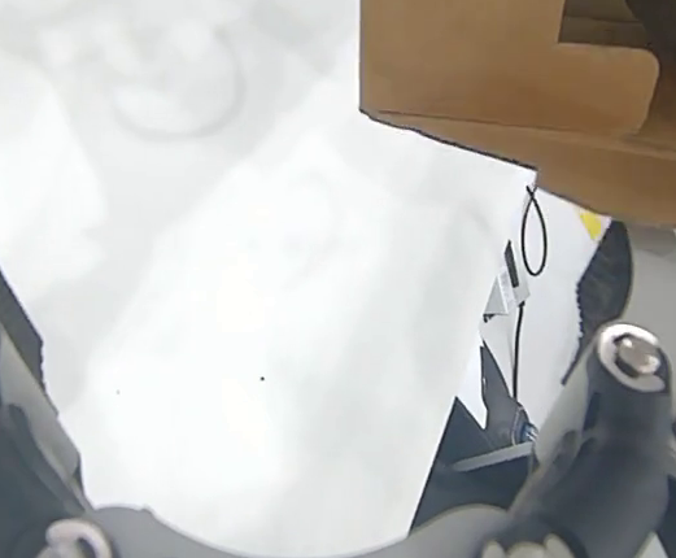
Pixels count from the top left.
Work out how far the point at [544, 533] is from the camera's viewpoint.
Around 6.8 cm
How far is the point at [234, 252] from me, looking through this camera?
Around 32.0 cm
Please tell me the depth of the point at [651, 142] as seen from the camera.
Around 12.1 cm
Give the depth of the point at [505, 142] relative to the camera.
Around 12.9 cm
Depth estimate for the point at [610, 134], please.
Around 12.3 cm
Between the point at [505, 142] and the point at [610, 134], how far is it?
Around 2.0 cm
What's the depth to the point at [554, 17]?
Around 11.2 cm
